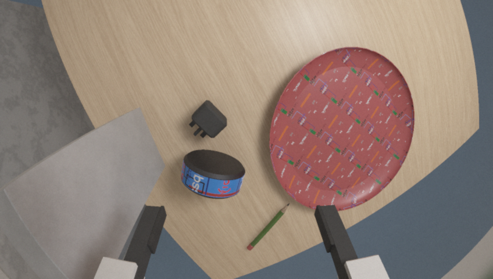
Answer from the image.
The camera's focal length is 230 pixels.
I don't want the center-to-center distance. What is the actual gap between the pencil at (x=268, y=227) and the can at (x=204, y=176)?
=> 10.7 cm
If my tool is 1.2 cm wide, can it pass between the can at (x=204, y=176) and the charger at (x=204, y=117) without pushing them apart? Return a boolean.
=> True
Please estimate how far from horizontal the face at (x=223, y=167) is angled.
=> 90 degrees
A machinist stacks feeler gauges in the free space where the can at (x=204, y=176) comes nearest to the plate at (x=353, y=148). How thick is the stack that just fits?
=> 4.1 cm
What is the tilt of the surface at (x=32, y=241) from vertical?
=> 89 degrees
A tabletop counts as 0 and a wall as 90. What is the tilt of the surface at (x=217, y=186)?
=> 10 degrees
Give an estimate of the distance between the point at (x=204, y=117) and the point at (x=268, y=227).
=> 23.2 cm
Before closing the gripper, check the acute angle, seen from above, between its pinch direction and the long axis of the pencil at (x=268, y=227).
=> 56 degrees
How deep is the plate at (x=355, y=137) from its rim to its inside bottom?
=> 2.4 cm
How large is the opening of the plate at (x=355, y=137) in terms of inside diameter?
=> 27.7 cm
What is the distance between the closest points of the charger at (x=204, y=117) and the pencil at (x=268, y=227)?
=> 17.8 cm
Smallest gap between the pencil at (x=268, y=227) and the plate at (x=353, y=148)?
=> 2.3 cm
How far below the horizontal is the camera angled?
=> 72 degrees
